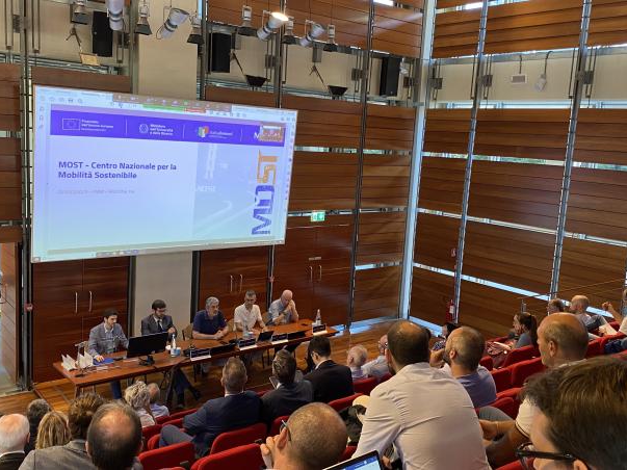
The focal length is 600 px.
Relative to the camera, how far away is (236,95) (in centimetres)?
830

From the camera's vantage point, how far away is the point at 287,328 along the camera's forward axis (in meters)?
7.70

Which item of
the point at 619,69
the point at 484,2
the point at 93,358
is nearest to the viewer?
the point at 93,358

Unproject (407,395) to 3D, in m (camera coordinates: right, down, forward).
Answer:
(0.39, 0.66, 2.47)

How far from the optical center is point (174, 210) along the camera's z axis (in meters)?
7.76

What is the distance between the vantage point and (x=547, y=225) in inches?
345

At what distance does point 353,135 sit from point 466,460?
7696 mm

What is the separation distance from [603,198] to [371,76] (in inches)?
161

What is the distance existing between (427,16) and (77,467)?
9455 millimetres

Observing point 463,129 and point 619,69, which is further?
point 463,129

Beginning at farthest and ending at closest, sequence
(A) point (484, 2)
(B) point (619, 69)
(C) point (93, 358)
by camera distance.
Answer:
(A) point (484, 2), (B) point (619, 69), (C) point (93, 358)

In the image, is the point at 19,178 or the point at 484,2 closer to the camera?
the point at 19,178

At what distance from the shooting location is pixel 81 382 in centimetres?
561

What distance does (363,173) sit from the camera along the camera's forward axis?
9990 millimetres

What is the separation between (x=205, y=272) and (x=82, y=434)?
17.3 ft

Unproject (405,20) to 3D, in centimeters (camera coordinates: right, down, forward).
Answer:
(154, -361, 1003)

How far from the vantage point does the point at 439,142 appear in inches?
400

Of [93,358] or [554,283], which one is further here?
[554,283]

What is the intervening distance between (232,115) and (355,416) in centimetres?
523

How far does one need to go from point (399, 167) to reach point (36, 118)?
604 cm

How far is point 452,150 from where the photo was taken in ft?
32.6

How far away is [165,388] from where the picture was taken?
7165mm

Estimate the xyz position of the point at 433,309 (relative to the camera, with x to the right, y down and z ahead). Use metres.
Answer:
(2.09, 1.30, 10.42)
